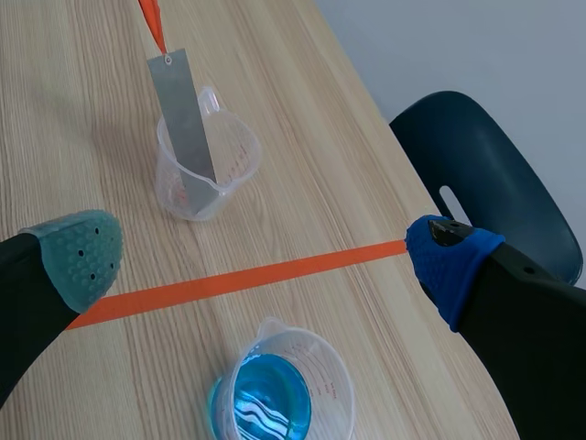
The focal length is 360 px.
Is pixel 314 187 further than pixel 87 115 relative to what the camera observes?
Yes

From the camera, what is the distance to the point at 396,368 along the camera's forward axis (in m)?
0.388

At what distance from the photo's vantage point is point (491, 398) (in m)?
0.427

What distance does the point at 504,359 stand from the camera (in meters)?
0.079

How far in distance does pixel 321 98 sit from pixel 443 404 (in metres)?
0.466

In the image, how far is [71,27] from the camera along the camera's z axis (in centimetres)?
42.7

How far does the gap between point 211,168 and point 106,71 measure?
0.616 ft

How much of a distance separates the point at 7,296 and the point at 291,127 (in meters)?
0.470

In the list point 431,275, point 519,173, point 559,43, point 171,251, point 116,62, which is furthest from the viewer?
point 559,43

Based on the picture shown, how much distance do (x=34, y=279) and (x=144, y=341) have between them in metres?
0.240

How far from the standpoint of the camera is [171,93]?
0.308m

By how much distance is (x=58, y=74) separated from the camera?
1.263 ft

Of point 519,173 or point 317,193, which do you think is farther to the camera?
point 519,173

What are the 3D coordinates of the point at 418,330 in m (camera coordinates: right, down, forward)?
(0.145, 0.135, 0.430)

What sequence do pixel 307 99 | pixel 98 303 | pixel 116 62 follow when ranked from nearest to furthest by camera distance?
1. pixel 98 303
2. pixel 116 62
3. pixel 307 99

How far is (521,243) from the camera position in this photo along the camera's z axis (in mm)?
619

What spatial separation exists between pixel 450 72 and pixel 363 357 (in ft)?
3.006

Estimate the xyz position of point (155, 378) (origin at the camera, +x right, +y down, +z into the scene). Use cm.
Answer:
(-11.4, 12.7, 28.2)

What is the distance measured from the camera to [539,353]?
0.069 meters

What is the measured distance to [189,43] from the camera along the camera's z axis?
511 millimetres

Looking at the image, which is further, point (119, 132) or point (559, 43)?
point (559, 43)

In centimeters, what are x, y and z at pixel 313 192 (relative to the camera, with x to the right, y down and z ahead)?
(1.9, -3.4, 47.0)
